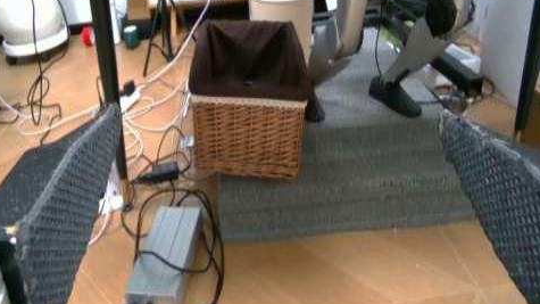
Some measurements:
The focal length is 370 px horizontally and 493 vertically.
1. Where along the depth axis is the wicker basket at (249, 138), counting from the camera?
It's about 0.999m away.
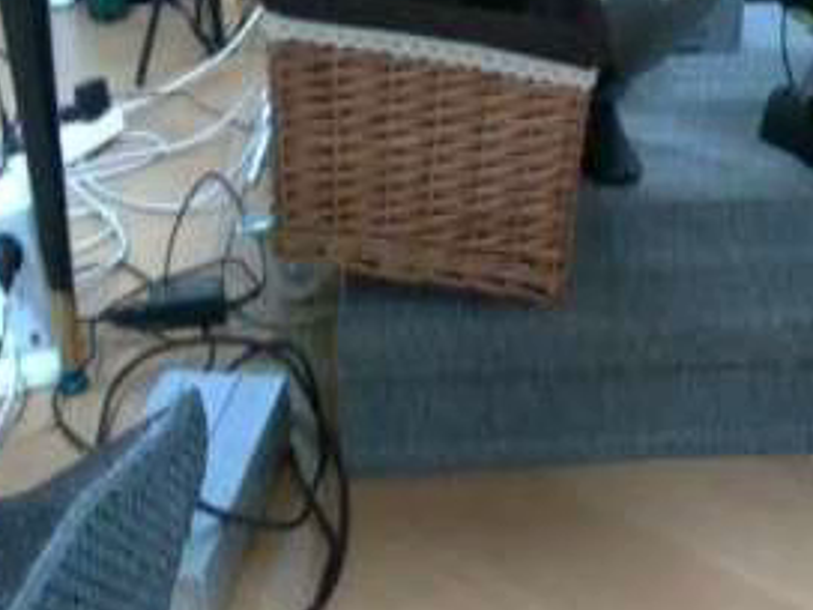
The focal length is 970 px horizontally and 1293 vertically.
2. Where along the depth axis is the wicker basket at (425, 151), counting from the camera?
It's about 0.914m away.
